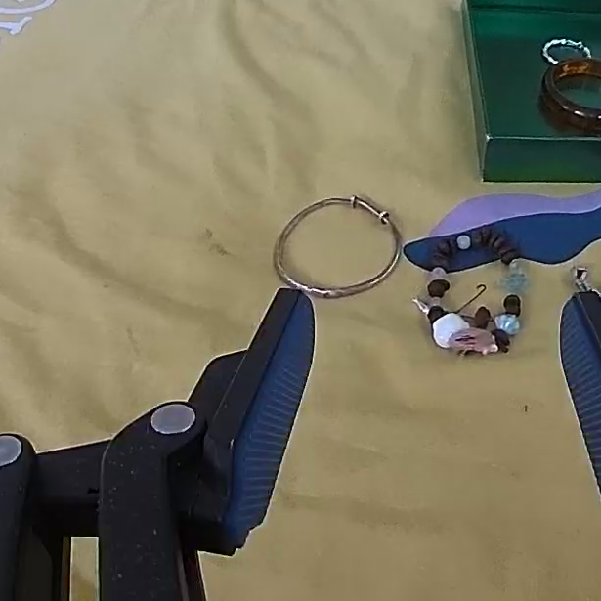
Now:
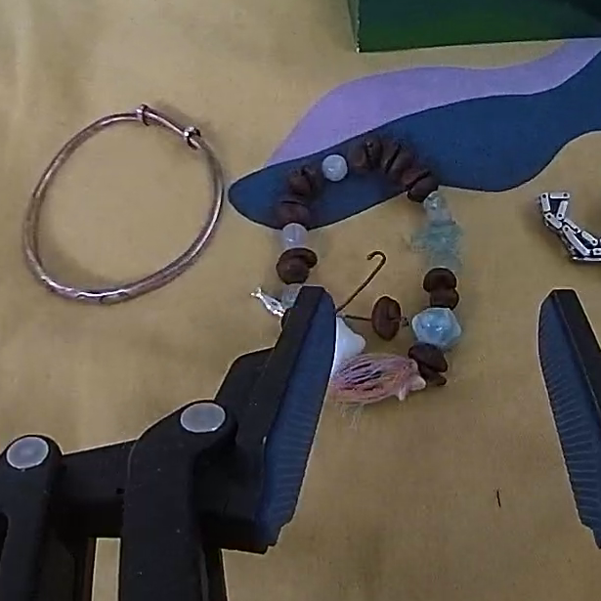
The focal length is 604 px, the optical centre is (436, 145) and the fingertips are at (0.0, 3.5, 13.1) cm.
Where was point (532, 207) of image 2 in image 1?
[567, 273]
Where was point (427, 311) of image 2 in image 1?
[503, 315]
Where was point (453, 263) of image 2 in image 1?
[520, 294]
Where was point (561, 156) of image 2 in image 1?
[588, 249]
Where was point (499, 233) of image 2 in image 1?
[547, 283]
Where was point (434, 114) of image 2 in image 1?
[521, 220]
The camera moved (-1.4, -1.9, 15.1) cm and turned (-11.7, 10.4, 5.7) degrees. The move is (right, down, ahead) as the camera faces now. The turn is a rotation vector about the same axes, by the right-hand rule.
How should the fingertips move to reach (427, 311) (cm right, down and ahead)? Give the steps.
Match in image 1: (503, 315)
Lens distortion: small
Without the rotation = (503, 315) rotated by (11.7, -10.4, -5.7) degrees = (402, 185)
Parallax in y = 185 − 311 = -126 px
Pixels from centre = 185 − 145 = 40 px
Depth = (focal length × move down − pixels from centre × move ahead) ÷ parallax = (604 × (-1.9) − 40 × 15.1) ÷ (-126) = (-1147.6 − 604) ÷ (-126) = -1751.6 ÷ (-126) = 13.9 cm
Right of the camera = (x − centre x) × depth ÷ focal length = (427 − 436) × 13.9 ÷ 604 = -0.2 cm
Down from the camera = (y − centre y) × depth ÷ focal length = (311 − 145) × 13.9 ÷ 604 = 3.8 cm
Offset = (right, down, depth) − fingertips = (-0.2, 3.8, 13.9) − (0.0, 3.5, 13.1) = (-0.2, 0.3, 0.8) cm
Is that point where the fingertips would close? maybe
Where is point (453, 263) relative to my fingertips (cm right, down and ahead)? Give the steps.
Match in image 1: (520, 294)
Lens distortion: too large to triangulate
Depth by eye ≈ 16.3 cm
Right of the camera = (x − centre x) × depth ÷ focal length = (453 − 436) × 16.3 ÷ 604 = 0.5 cm
Down from the camera = (y − centre y) × depth ÷ focal length = (263 − 145) × 16.3 ÷ 604 = 3.2 cm
Offset = (right, down, depth) − fingertips = (0.5, 3.2, 16.3) − (0.0, 3.5, 13.1) = (0.5, -0.3, 3.2) cm
Is that point where the fingertips would close? no
